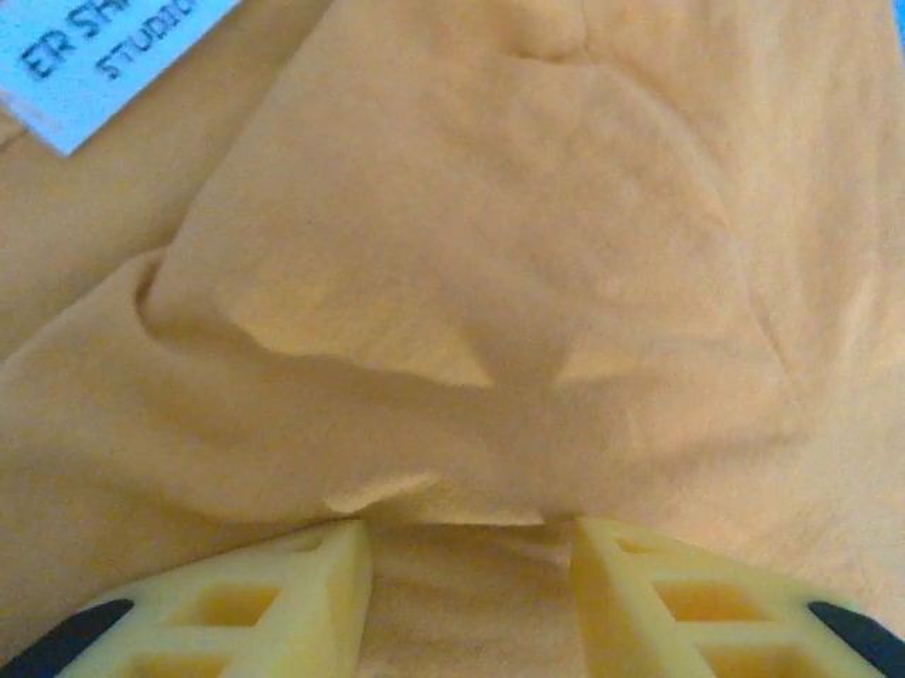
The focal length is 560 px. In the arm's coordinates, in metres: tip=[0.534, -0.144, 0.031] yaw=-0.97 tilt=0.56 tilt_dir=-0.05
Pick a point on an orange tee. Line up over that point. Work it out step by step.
Orange tee: at (467, 284)
Spot straight below the gripper: (461, 542)
Offset right in the image ≈ 0.001 m
Offset up in the image ≈ 0.044 m
Image right, in the arm's axes = (cos(yaw), sin(yaw)) = (cos(-0.97), sin(-0.97)) = (0.565, -0.825)
Image up, in the arm's axes = (-sin(yaw), cos(yaw)) = (0.825, 0.565)
Move = offset right × image right + offset up × image up = 0.001 × (0.565, -0.825) + 0.044 × (0.825, 0.565) = (0.037, 0.024) m
Goal = tip + move = (0.534, -0.144) + (0.037, 0.024) = (0.571, -0.120) m
Length of the move = √(0.037² + 0.024²) = 0.044 m
Already lined up (within 0.02 m)? 0.044 ≥ 0.02, so no
